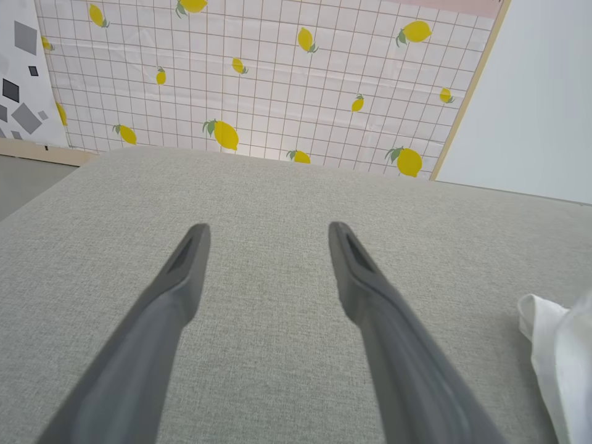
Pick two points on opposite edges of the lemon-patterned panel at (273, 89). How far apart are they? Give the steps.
Physical span ≈ 124.2 cm
Edges: (53, 89), (470, 89)
Apparent span = 470 - 53 = 417 px
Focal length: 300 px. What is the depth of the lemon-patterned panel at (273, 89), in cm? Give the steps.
Depth = focal length × physical span / apparent span = 300 × 124.2 / 417 = 89.4 cm
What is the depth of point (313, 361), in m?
0.200
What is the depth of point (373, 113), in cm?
87.4
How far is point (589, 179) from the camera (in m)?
1.036
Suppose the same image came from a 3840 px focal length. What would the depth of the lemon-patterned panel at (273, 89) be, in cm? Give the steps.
Depth = focal length × physical span / apparent span = 3840 × 124.2 / 417 = 1143.7 cm
